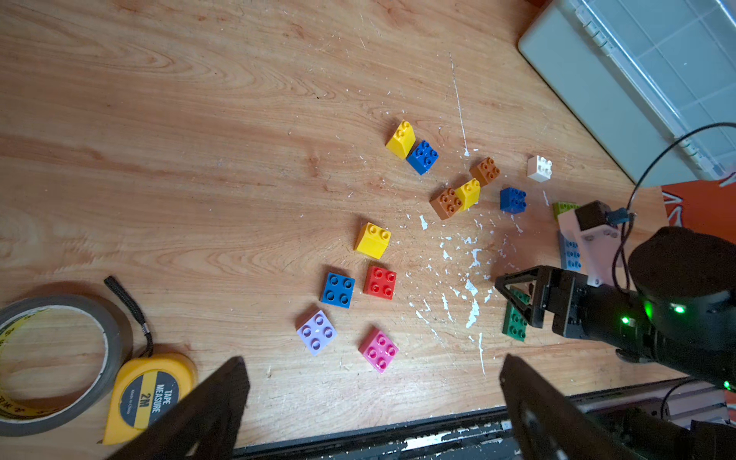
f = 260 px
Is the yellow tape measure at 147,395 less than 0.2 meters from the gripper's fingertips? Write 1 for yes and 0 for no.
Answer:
0
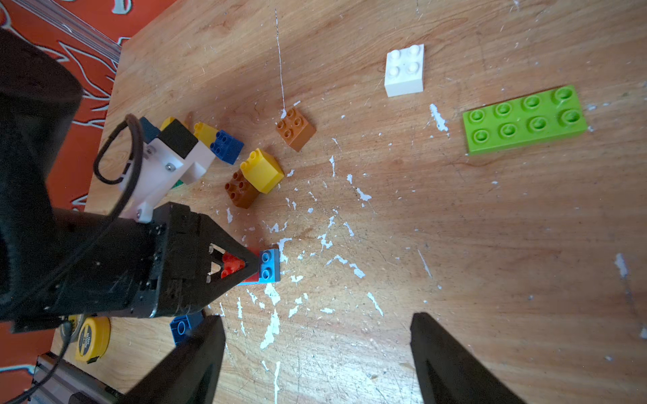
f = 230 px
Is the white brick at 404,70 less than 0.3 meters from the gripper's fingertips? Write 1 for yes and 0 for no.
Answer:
1
